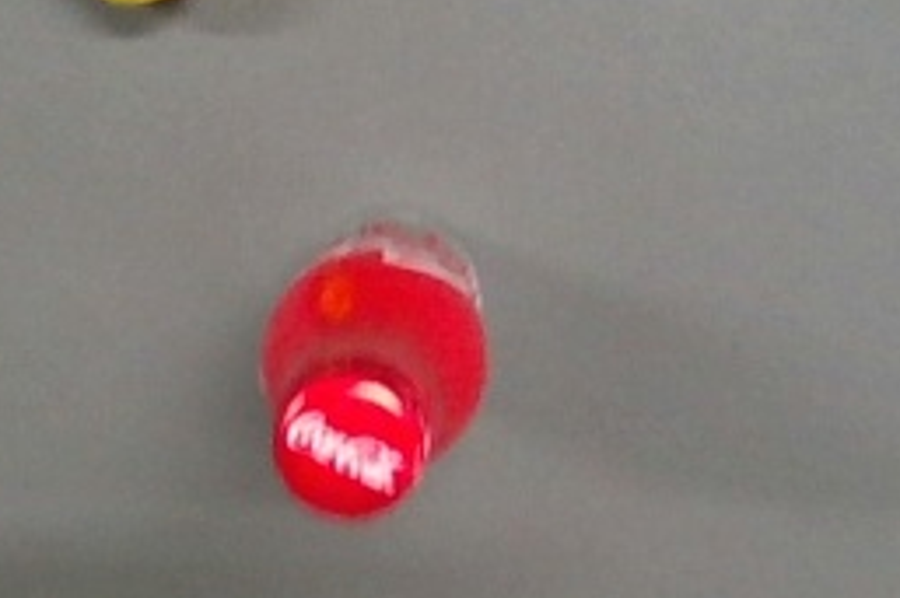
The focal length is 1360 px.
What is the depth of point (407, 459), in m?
0.231
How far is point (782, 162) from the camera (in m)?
0.403
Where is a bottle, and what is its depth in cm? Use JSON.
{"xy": [376, 340], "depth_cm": 25.4}
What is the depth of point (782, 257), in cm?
40.8
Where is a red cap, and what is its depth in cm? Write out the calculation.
Pixel: (351, 428)
Endpoints: (274, 444), (428, 444)
Span in pixels = 428 - 274 = 154 px
Real span ≈ 2.6 cm
Distance = focal length × real span / span in pixels = 1360 × 2.6 / 154 = 23.0 cm
